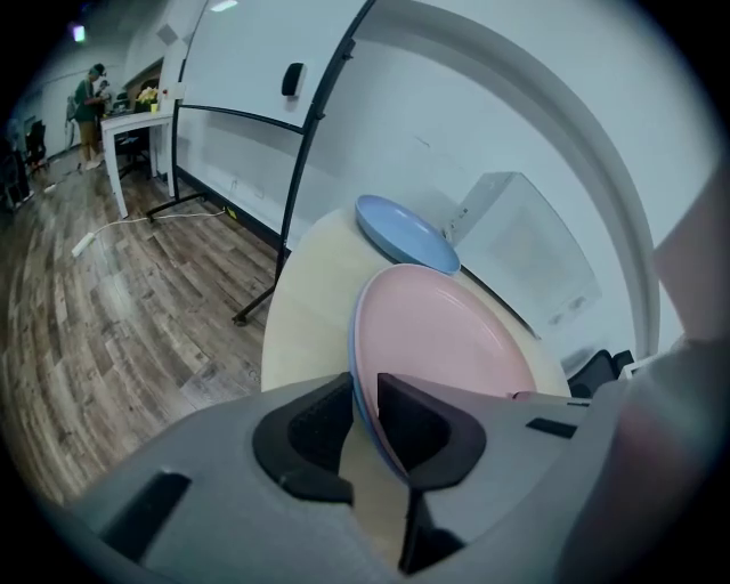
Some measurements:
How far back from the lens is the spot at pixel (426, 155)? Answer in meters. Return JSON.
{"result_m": 0.568}
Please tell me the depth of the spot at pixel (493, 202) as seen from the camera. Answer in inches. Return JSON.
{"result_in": 11.1}
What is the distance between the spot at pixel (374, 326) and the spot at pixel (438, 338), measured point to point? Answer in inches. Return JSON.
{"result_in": 3.3}
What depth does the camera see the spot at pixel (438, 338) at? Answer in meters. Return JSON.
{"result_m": 0.180}
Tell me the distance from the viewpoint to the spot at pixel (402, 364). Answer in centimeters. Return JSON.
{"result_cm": 14.3}
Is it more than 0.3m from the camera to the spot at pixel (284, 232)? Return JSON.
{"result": true}
